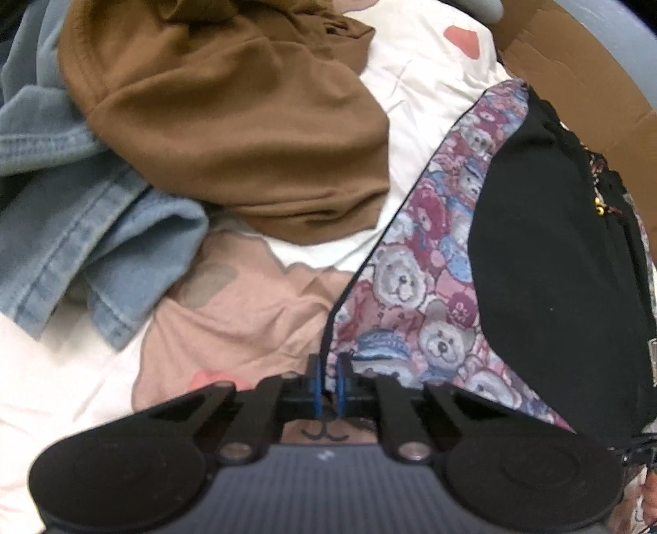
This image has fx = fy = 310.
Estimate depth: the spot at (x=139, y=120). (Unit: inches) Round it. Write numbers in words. four inches
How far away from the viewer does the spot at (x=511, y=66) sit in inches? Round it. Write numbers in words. seventeen inches
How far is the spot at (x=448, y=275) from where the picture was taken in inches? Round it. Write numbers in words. eight inches
